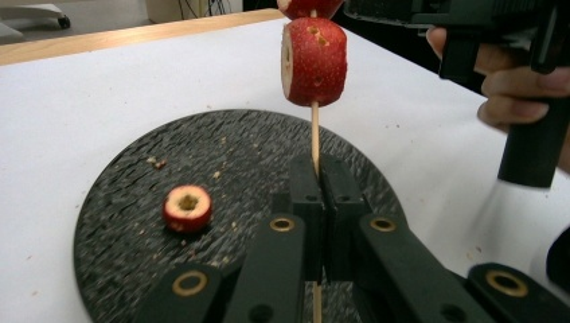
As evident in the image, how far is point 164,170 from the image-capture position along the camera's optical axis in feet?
0.692

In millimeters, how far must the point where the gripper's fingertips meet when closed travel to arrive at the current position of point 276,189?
112

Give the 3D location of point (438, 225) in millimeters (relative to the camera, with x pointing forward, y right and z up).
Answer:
(236, 125, -52)

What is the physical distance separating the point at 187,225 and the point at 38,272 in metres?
0.085

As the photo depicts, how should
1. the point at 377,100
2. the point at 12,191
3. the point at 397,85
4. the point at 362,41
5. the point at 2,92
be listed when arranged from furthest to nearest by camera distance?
the point at 362,41 → the point at 397,85 → the point at 377,100 → the point at 2,92 → the point at 12,191

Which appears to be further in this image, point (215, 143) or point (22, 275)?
point (215, 143)

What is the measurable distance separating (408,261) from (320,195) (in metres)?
0.030

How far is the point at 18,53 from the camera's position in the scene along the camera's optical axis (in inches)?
13.12

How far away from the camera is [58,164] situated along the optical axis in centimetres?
21.7

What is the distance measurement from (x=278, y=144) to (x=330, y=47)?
0.168 metres

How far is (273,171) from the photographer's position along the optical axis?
0.235m

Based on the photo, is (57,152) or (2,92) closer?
(57,152)

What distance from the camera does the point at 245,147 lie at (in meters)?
0.246

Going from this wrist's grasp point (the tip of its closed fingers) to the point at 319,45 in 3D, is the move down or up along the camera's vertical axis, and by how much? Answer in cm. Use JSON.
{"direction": "up", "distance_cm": 4.2}

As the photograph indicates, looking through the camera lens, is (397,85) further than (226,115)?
Yes

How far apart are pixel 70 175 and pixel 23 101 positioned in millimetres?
111

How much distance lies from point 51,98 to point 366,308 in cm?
32.3

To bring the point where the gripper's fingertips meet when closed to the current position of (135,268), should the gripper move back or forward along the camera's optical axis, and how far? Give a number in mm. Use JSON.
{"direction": "forward", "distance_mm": 44}

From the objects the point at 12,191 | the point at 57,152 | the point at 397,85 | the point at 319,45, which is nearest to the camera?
the point at 319,45

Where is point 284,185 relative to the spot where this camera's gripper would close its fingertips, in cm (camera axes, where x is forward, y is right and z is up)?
(11.4, -1.0, -1.1)

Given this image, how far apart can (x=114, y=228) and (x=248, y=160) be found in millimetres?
104

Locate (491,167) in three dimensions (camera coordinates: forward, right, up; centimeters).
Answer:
(30.4, 21.6, -0.6)

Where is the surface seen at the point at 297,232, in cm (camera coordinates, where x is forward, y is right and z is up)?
(6.9, 0.3, -1.7)

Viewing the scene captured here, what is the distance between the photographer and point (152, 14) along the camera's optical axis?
163.9 centimetres

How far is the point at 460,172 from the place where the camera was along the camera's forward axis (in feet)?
0.951

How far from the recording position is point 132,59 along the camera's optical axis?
33.9 cm

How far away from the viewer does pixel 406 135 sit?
32.2cm
